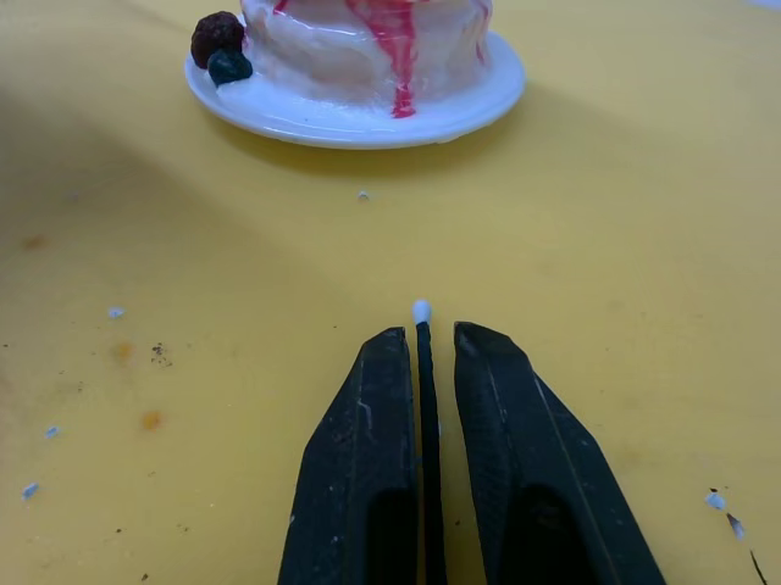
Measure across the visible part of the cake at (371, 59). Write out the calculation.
True size ~ 8.2 cm
Endpoints: (249, 59), (488, 59)
Size in pixels = 488 - 249 = 239 px
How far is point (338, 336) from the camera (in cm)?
10.5
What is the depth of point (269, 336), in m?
0.105
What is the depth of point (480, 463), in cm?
7.3
